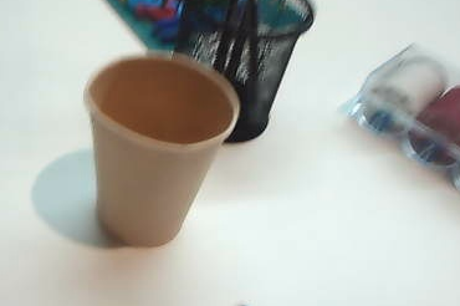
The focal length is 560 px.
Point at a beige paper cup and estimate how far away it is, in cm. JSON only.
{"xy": [162, 110], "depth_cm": 32.4}
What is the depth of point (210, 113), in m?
0.305
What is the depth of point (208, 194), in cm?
35.9
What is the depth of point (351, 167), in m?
0.401
